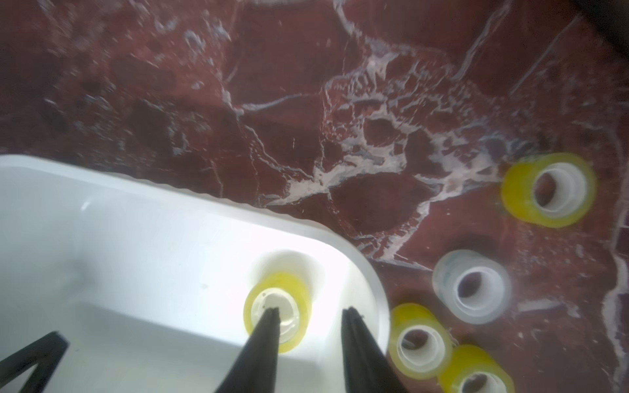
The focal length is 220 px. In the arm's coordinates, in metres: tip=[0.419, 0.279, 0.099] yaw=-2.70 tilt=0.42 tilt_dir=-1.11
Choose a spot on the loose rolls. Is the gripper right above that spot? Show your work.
Loose rolls: at (472, 286)
Going straight down, the gripper lands at: (312, 257)
Error right in the picture ≈ 0.129 m
Error up in the picture ≈ -0.022 m
Picture right, in the arm's axes = (cos(yaw), sin(yaw)) = (cos(-2.70), sin(-2.70)) = (-0.904, -0.427)
Picture up, in the arm's axes = (-sin(yaw), cos(yaw)) = (0.427, -0.904)
Move = error right × picture right + error up × picture up = 0.129 × (-0.904, -0.427) + (-0.022) × (0.427, -0.904) = (-0.126, -0.035) m
Goal = tip + move = (0.419, 0.279) + (-0.126, -0.035) = (0.293, 0.244) m
Length of the move = √((-0.126)² + (-0.035)²) = 0.131 m
Lined up (within 0.02 m)? 0.131 ≥ 0.02, so no
